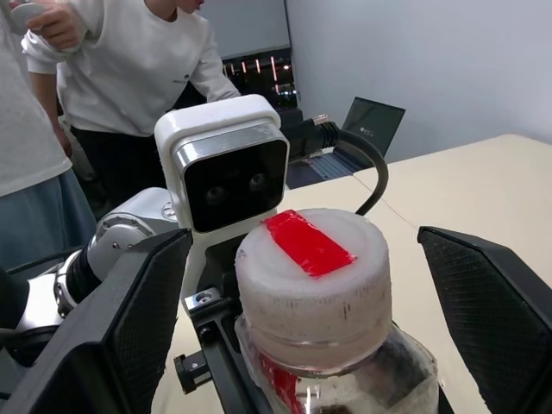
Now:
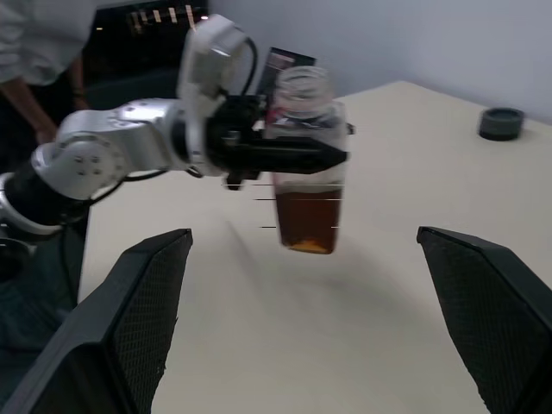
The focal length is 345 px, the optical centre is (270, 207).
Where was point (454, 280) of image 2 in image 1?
on the gripper
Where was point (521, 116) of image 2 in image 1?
out of view
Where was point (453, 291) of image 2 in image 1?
on the gripper
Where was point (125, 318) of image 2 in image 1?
on the gripper
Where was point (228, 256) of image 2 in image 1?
hidden
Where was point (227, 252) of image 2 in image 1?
hidden
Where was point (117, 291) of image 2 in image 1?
on the gripper
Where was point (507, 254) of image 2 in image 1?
on the gripper
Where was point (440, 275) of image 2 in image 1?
on the gripper
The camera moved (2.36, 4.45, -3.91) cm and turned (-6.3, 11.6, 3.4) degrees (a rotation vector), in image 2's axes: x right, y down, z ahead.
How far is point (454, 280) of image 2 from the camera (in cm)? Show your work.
Match in image 1: it moves with the camera, so can't triangulate
Depth: about 8.4 cm
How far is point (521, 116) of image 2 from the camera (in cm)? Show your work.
Match in image 1: out of view, so can't triangulate
Depth: about 53.3 cm
